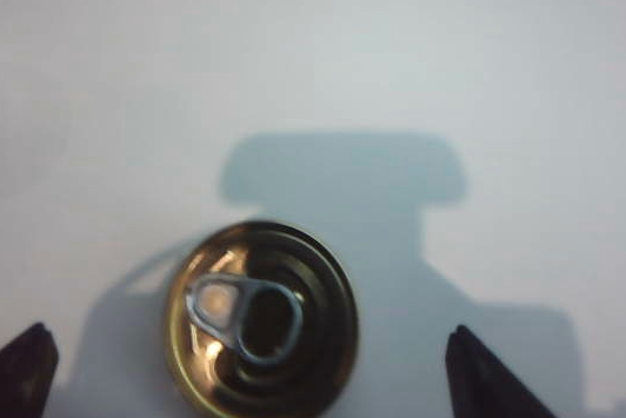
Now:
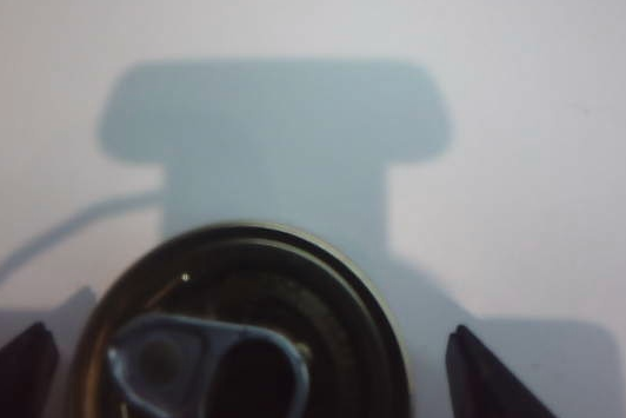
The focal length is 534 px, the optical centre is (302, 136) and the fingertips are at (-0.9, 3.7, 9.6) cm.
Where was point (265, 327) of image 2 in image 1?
[276, 282]
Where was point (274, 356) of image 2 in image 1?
[282, 299]
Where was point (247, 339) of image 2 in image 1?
[265, 288]
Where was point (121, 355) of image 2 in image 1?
[193, 294]
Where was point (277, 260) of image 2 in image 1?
[282, 243]
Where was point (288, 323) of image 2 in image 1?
[291, 282]
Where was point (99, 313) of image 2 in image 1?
[182, 269]
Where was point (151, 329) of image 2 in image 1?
[211, 281]
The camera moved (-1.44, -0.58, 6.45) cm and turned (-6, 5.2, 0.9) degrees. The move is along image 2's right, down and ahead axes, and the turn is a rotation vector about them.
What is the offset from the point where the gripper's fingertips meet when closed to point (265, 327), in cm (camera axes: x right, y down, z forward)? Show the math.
Same point in image 1: (276, 282)
Lens distortion: small
Corrected for the turn = (276, 282) rotated by (6, -5.2, -0.9) degrees = (230, 225)
Parallax in y = 225 - 327 = -102 px
Pixels from centre = 225 - 136 = 89 px
Depth = (focal length * move down - pixels from centre * move ahead) / parallax = (534 * (-0.58) - 89 * 6.45) / (-102) = (-309.72 - 574.05) / (-102) = -883.77 / (-102) = 8.7 cm
Right of the camera = (x - centre x) * depth / focal length = (265 - 302) * 8.7 / 534 = -0.6 cm
Down from the camera = (y - centre y) * depth / focal length = (327 - 136) * 8.7 / 534 = 3.1 cm
Offset = (right, down, depth) - fingertips = (-0.6, 3.1, 8.7) - (-0.9, 3.7, 9.6) = (0.3, -0.6, -0.9) cm
If I closed now, would that point be between the fingertips? maybe
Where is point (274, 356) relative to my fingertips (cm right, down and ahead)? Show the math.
Same point in image 1: (282, 299)
Lens distortion: small
Corrected for the turn = (282, 299) rotated by (6, -5.2, -0.9) degrees = (236, 241)
Parallax in y = 241 - 356 = -115 px
Pixels from centre = 241 - 136 = 105 px
Depth = (focal length * move down - pixels from centre * move ahead) / parallax = (534 * (-0.58) - 105 * 6.45) / (-115) = (-309.72 - 677.25) / (-115) = -986.97 / (-115) = 8.6 cm
Right of the camera = (x - centre x) * depth / focal length = (274 - 302) * 8.6 / 534 = -0.5 cm
Down from the camera = (y - centre y) * depth / focal length = (356 - 136) * 8.6 / 534 = 3.5 cm
Offset = (right, down, depth) - fingertips = (-0.5, 3.5, 8.6) - (-0.9, 3.7, 9.6) = (0.4, -0.2, -1.0) cm
If I closed now, would that point be between the fingertips? yes
